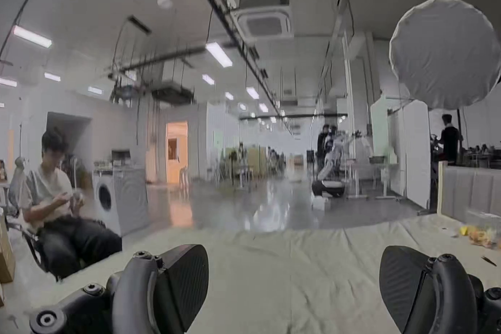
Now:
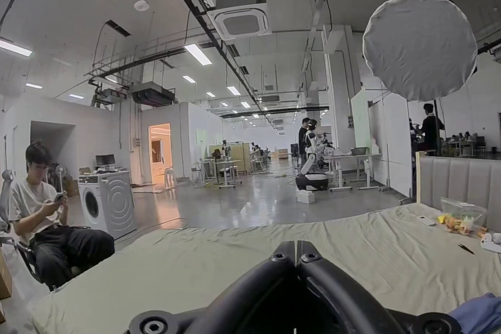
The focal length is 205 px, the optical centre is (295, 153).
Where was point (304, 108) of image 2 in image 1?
[322, 114]
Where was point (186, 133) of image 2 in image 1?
[203, 133]
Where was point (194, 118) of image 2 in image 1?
[212, 119]
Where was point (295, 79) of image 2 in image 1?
[314, 84]
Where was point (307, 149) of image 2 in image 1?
[326, 155]
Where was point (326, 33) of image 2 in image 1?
[347, 39]
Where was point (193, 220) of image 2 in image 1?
[206, 220]
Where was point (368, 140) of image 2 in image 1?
[387, 148]
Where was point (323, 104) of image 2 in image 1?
[341, 111]
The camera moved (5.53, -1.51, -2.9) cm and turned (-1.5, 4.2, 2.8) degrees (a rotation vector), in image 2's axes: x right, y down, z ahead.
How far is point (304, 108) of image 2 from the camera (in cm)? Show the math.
Same point in image 1: (322, 114)
Lens distortion: small
With the camera's turn undone = (322, 114) rotated by (1.5, -4.2, -2.8) degrees = (305, 108)
Shift in x = 305 - 304 = 1 px, too small to triangulate
Depth ≈ 758.7 cm
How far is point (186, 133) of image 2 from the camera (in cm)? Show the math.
Same point in image 1: (203, 133)
Lens distortion: too large to triangulate
Depth ≈ 652.8 cm
